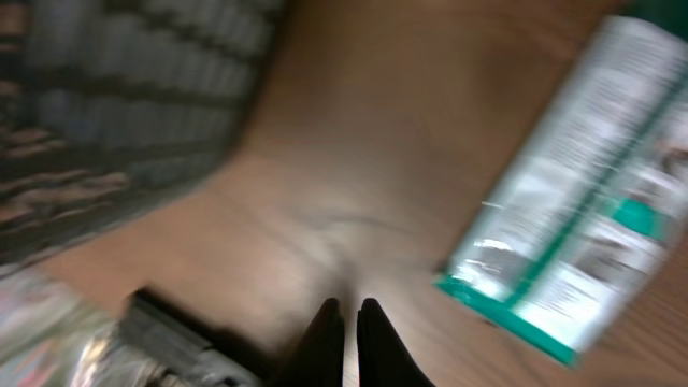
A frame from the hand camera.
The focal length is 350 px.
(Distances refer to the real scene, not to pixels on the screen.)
Input: What distance is there between the spot at pixel <484, 287> and the spot at pixel <80, 266>?
Output: About 44.6 centimetres.
Input: Find the distance between the spot at pixel <174, 330> and the camera.
Output: About 36.9 centimetres.
Input: From the camera's point of view, is the spot at pixel <484, 287> or the spot at pixel <80, 266> farther away?
Output: The spot at pixel <80, 266>.
Input: What is the true 3D distance from the spot at pixel <397, 54> to the spot at pixel <430, 185>?
Output: About 11.9 centimetres.
Input: How far away from the viewer does the spot at pixel <625, 139> sit?
Output: About 26.8 centimetres.
Input: distance from camera to the spot at pixel <430, 185>?
Output: About 31.5 centimetres.
